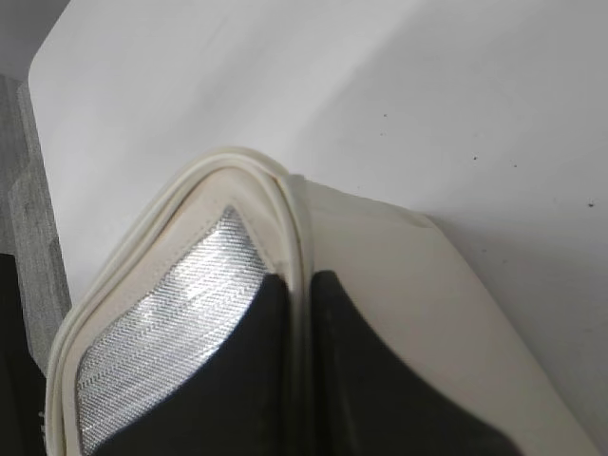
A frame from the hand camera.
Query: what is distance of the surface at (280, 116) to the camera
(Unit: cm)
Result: 30.4 centimetres
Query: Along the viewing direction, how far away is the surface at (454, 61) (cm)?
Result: 23.4 centimetres
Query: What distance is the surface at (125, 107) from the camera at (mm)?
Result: 424 millimetres
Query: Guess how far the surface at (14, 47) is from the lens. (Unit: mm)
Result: 678 millimetres
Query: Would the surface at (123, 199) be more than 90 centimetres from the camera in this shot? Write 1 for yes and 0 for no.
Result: 0
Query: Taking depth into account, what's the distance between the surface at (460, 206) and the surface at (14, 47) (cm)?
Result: 71.1 centimetres
